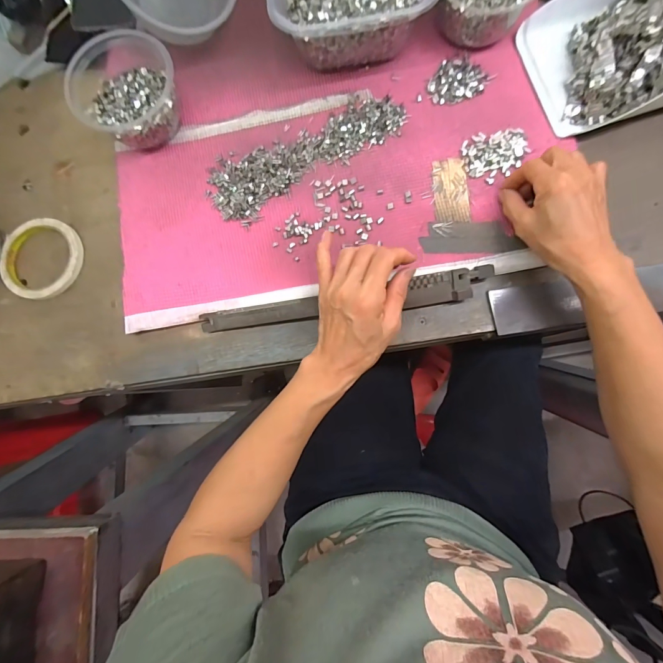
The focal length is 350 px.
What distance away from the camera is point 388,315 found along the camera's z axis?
324 millimetres

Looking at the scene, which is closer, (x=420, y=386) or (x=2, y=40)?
(x=2, y=40)

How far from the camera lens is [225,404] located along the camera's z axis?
1.053 m

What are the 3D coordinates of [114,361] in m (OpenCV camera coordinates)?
(-0.249, 0.034, 0.404)

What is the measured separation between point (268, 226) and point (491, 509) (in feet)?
1.496

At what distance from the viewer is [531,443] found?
1.633 ft

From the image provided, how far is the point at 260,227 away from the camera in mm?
399

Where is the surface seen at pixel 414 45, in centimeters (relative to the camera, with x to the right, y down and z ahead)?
(9.8, -34.0, 41.7)

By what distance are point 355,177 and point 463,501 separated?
42.0 cm

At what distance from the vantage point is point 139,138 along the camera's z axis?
39.1 centimetres

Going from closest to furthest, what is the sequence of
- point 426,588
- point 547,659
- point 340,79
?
point 547,659
point 426,588
point 340,79

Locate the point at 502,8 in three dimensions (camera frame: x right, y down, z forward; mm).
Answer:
(175, -330, 358)

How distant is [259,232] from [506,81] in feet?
1.078

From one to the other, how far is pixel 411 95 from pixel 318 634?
51.2cm

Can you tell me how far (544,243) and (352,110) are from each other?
25.9 centimetres

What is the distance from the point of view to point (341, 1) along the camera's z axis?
39.0 centimetres

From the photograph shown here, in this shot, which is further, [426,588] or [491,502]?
[491,502]

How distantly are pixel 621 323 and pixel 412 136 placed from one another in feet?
0.931

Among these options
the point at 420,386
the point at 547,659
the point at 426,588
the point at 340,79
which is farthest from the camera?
the point at 420,386

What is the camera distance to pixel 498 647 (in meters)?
0.221

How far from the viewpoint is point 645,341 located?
11.27 inches

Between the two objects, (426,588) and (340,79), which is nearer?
(426,588)

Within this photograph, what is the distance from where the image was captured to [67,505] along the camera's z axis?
39.18 inches
